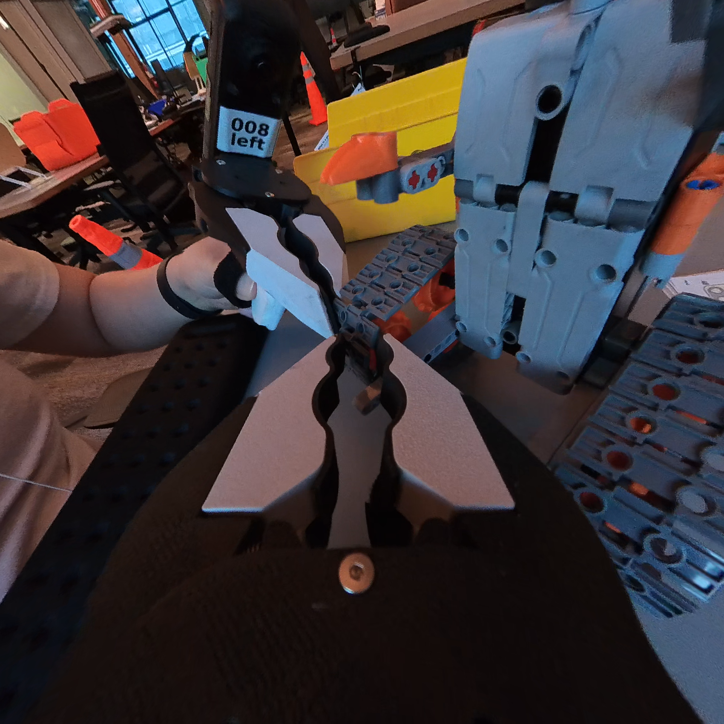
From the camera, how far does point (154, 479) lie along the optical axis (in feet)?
0.639

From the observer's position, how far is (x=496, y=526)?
6.1cm

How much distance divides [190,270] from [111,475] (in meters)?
0.159

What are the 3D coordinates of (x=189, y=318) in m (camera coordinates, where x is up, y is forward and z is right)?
(0.044, 0.310, -0.175)

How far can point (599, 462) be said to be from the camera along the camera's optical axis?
3.41 inches

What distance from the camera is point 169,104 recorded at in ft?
8.975

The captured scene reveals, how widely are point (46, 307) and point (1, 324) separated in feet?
0.125

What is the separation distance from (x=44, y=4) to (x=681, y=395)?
26.754 ft

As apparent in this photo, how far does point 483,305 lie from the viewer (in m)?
0.126

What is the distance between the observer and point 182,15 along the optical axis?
477.9 cm

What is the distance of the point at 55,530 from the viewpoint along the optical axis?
18.8 cm

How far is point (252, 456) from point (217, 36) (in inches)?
8.36

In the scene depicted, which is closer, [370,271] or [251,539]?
[251,539]

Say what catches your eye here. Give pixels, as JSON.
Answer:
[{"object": "yellow bin", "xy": [426, 113]}]

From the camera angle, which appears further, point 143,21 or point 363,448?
point 143,21

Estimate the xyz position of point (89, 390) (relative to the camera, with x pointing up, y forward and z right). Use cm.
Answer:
(-14.7, 155.1, -139.3)

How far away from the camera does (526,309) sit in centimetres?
11.1

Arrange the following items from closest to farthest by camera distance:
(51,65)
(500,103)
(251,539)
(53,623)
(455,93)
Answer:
(251,539), (500,103), (53,623), (455,93), (51,65)
